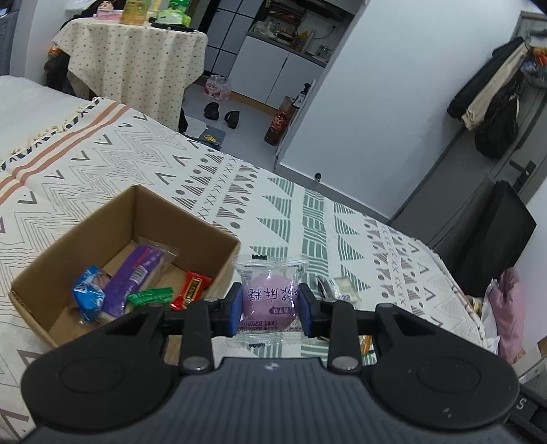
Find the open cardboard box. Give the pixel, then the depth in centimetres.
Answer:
x=103, y=236, 25.0 centimetres
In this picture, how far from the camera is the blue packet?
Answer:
19.8 centimetres
